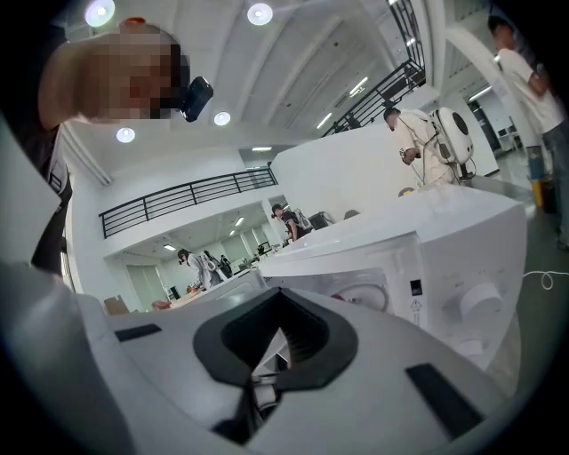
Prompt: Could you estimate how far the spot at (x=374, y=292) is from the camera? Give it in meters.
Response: 0.297 m.

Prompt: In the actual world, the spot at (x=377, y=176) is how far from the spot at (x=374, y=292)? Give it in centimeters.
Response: 285.1 cm.

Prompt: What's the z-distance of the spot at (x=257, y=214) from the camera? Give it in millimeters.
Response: 5204 mm.

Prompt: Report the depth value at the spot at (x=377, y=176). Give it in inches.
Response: 90.9 in.

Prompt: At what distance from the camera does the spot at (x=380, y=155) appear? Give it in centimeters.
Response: 213.3 cm.

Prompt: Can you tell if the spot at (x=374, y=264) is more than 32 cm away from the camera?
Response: No.

